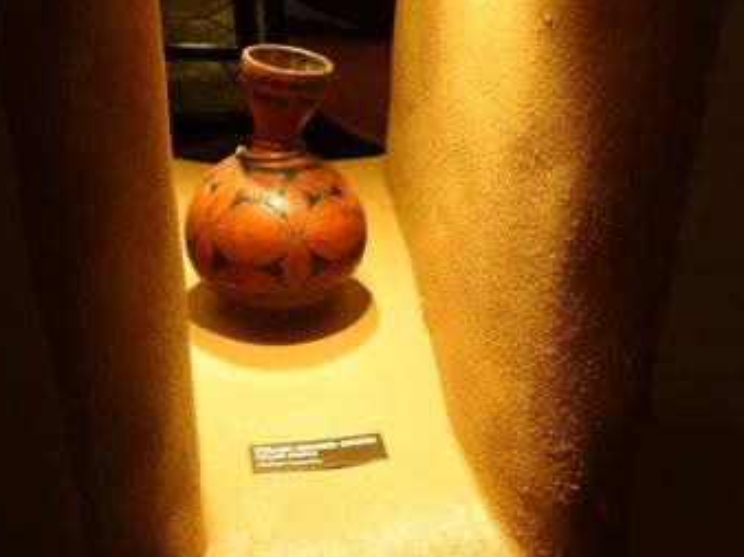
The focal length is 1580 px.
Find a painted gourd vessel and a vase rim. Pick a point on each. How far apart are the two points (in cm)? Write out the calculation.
Painted gourd vessel: at (276, 197), depth ≈ 132.6 cm
Vase rim: at (285, 60), depth ≈ 134.7 cm
Difference across the image ≈ 11.9 cm
Depth difference = 134.7 - 132.6 = 2.1 cm
Straight-line distance = sqrt(difference across the image^2 + depth difference^2) = sqrt(11.9^2 + 2.1^2) = 12.1 cm
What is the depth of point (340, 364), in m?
1.336
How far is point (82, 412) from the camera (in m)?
0.949
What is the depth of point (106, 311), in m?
0.955
